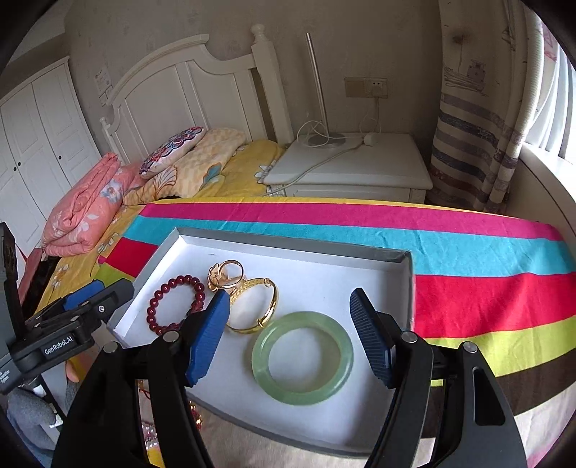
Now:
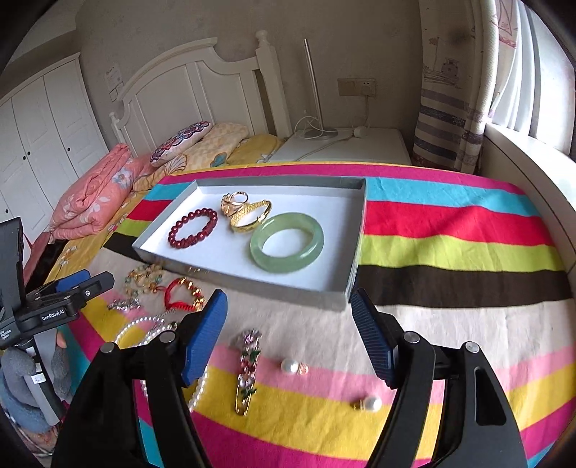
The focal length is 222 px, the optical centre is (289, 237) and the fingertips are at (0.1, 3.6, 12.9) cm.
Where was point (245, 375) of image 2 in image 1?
out of view
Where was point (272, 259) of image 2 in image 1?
[282, 389]
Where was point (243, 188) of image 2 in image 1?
[236, 249]
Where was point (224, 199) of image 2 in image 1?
[212, 275]
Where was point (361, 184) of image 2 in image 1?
[403, 258]
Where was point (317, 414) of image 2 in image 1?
out of view
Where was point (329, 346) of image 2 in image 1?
out of view
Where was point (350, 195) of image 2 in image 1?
[384, 267]
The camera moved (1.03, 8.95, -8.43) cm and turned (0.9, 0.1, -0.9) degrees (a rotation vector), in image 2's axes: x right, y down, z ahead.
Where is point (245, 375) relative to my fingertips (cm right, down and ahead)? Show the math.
Same point in image 1: out of view, so can't triangulate
Estimated depth ≈ 14.4 cm
Right of the camera ≈ -3.4 cm
Down from the camera ≈ 10.5 cm
From the fingertips = (right, down, depth) − fingertips = (-3.4, 10.5, 14.4) − (0.1, 3.6, 12.9) = (-3.5, 6.9, 1.5) cm
Between the fingers? no
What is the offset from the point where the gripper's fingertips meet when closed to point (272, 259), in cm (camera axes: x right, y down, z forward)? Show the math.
Same point in image 1: (282, 389)
Lens distortion: too large to triangulate
Estimated depth ≈ 20.7 cm
Right of the camera = (x − centre x) × depth / focal length = (272 − 289) × 20.7 / 222 = -1.6 cm
Down from the camera = (y − centre y) × depth / focal length = (259 − 237) × 20.7 / 222 = 2.1 cm
From the fingertips = (right, down, depth) − fingertips = (-1.6, 2.1, 20.7) − (0.1, 3.6, 12.9) = (-1.7, -1.5, 7.8) cm
Between the fingers? no
